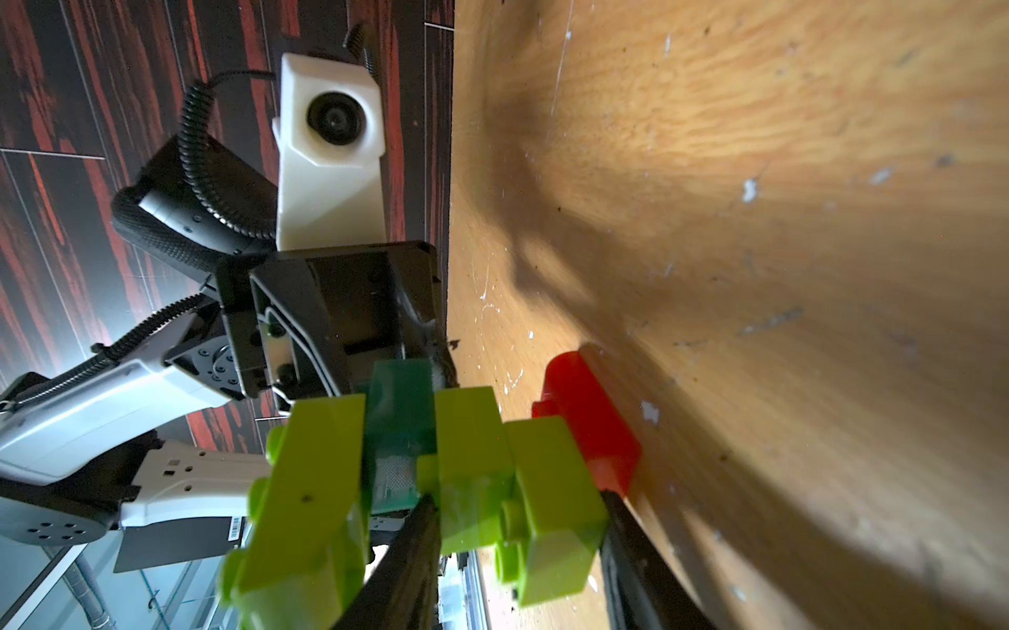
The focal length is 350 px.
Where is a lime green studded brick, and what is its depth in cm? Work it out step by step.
Position in the image: (478, 510)
Opposite edges: (438, 472), (514, 468)
Size in the image = √((514 - 438)² + (472 - 468)²) = 76 px
True size ≈ 1.8 cm
Depth = focal length × true size / size in the image = 350 × 1.8 / 76 = 8.3 cm
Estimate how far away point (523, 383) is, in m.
0.202
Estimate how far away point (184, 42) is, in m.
0.516
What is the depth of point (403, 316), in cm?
14.9
